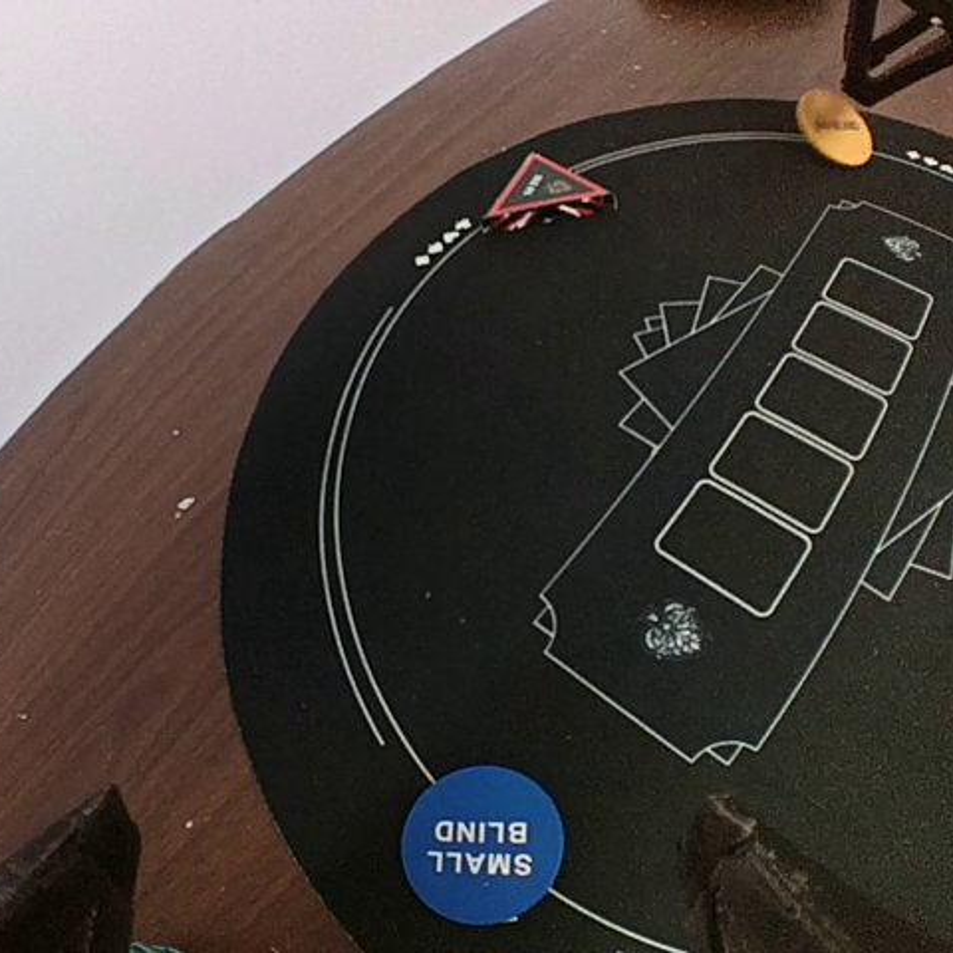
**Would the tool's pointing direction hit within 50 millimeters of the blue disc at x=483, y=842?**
no

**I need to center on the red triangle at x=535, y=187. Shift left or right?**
In the photo, the red triangle at x=535, y=187 is found to the right of the gripper.

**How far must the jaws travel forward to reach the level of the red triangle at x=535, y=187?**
Projected onto the approach axis, the distance from the fingertips to the red triangle at x=535, y=187 comes to 29.2 centimeters.

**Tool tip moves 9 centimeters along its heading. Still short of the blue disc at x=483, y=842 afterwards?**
no

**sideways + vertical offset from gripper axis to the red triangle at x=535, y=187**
In the gripper's frame, pointing the fingers straight at the red triangle at x=535, y=187 calls for a shift of 6.5 centimeters right and 10.2 centimeters up.

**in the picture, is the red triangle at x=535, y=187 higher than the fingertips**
Yes.

